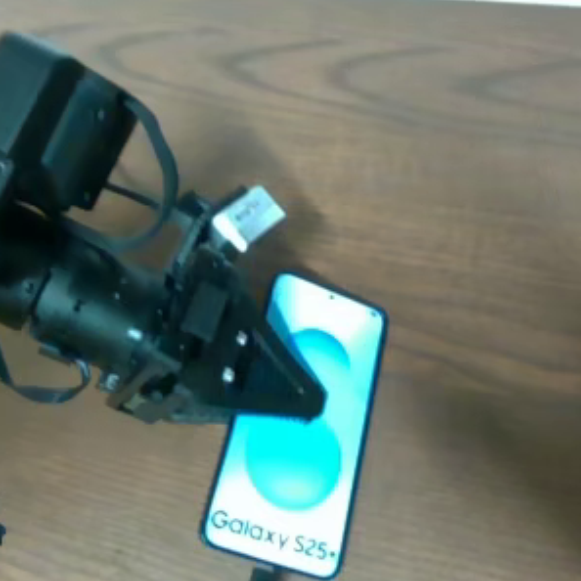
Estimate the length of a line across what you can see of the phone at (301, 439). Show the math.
Actual span ≈ 16.0 cm
Edge pixels: (266, 563), (343, 294)
Span in the image = √((343 − 266)² + (563 − 294)²) = 280 px
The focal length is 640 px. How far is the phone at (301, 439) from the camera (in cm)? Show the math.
Depth = focal length × actual span / span in the image = 640 × 16.0 / 280 = 36.6 cm
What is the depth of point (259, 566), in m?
0.330
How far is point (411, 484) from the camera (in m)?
0.344
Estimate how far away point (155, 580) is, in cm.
33.3
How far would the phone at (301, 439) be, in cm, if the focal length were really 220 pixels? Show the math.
Depth = focal length × actual span / span in the image = 220 × 16.0 / 280 = 12.6 cm
